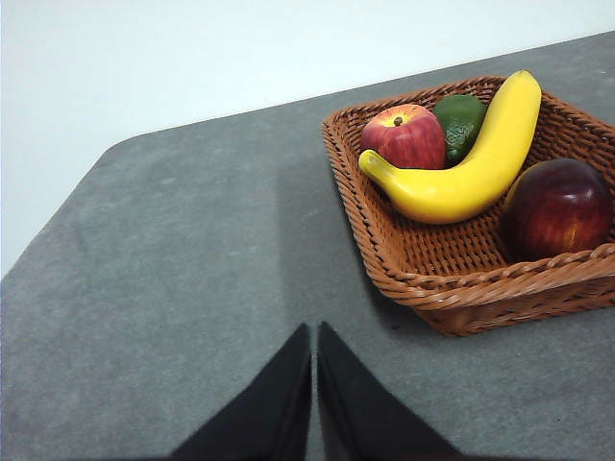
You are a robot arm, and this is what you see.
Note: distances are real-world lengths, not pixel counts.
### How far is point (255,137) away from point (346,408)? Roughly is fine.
Approx. 556mm

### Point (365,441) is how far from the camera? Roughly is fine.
Approx. 70mm

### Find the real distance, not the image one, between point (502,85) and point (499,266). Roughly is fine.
Approx. 181mm

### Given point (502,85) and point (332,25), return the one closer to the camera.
Point (502,85)

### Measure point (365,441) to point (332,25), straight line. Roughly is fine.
Approx. 669mm

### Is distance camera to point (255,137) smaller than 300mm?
No

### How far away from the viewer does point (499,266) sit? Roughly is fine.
Approx. 288mm

